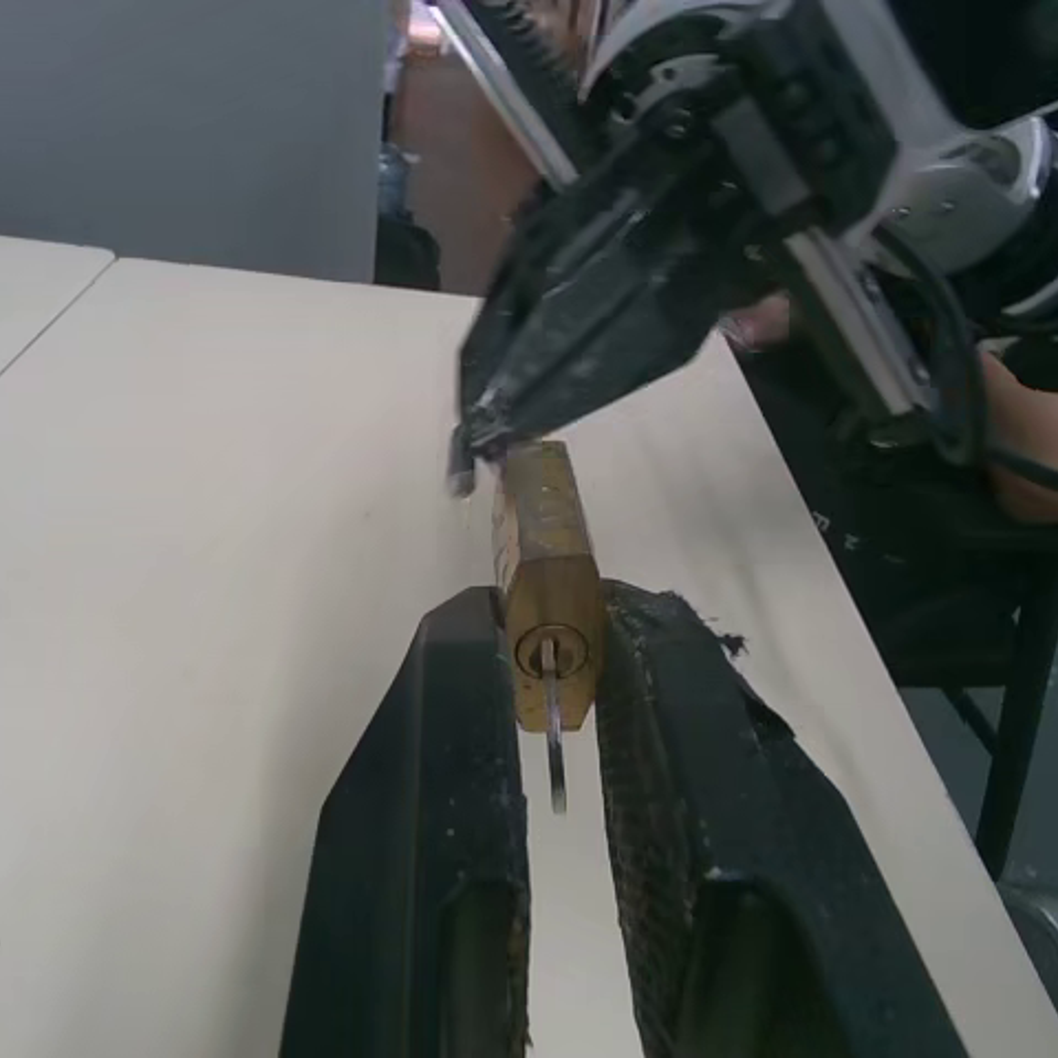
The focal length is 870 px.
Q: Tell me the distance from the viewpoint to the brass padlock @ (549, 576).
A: The brass padlock @ (549, 576) sits about 9.4 centimetres away.
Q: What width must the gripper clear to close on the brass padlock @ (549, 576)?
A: Just about 1.1 centimetres.
